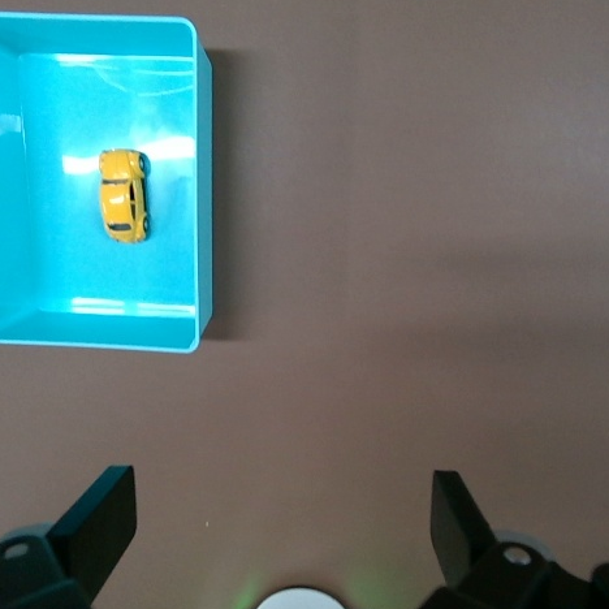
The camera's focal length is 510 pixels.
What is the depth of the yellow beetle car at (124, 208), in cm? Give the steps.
Real size: about 10.4 cm
Opposite edges: (121, 148), (126, 242)
Apparent size = sqrt((126 - 121)^2 + (242 - 148)^2) = 94 px
Distance = focal length * real size / apparent size = 510 * 10.4 / 94 = 56.4 cm
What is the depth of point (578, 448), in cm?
64.4
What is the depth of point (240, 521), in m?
0.680
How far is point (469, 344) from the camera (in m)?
0.619
